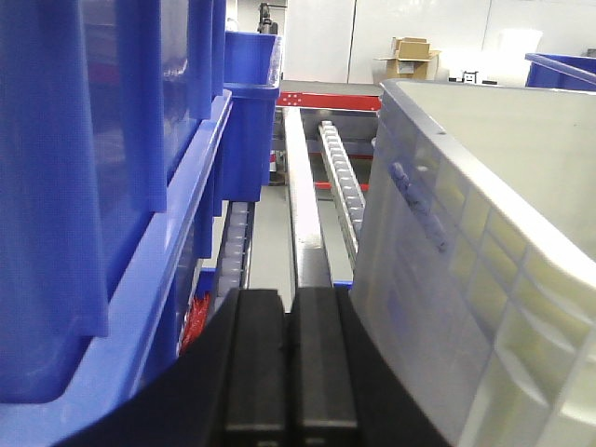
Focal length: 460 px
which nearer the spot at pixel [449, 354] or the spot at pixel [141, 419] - the spot at pixel [141, 419]
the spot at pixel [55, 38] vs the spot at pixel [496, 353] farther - the spot at pixel [496, 353]
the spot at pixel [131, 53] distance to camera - 21.7 centimeters
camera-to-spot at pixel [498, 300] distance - 18.5 centimeters
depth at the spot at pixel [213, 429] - 6.6 centimeters
